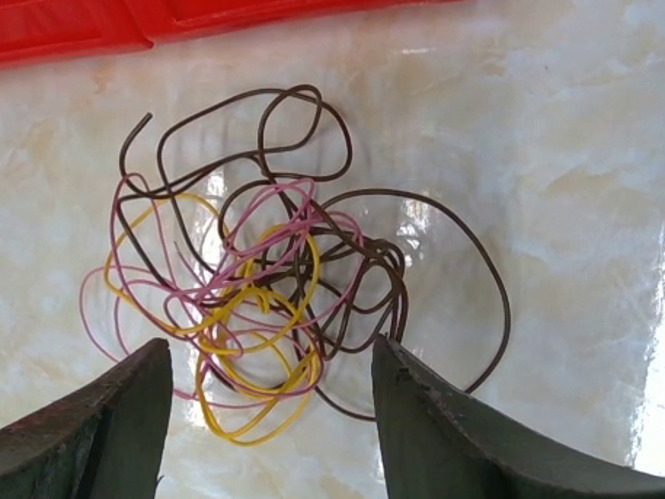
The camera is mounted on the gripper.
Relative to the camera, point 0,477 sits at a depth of 6 cm.
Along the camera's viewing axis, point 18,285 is 27 cm out.
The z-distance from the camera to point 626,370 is 19 cm.
